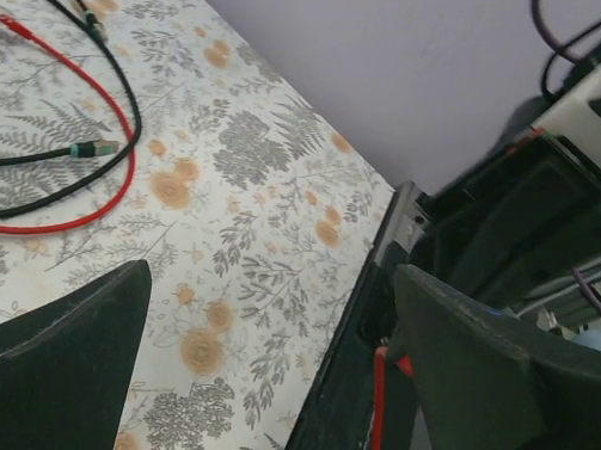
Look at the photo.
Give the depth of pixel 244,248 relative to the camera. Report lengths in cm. 50.3 cm
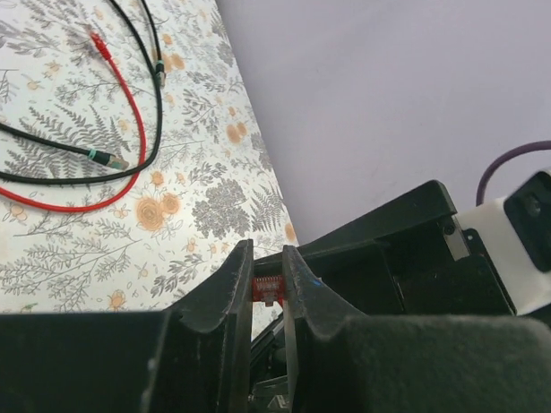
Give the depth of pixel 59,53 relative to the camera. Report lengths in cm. 40.5 cm
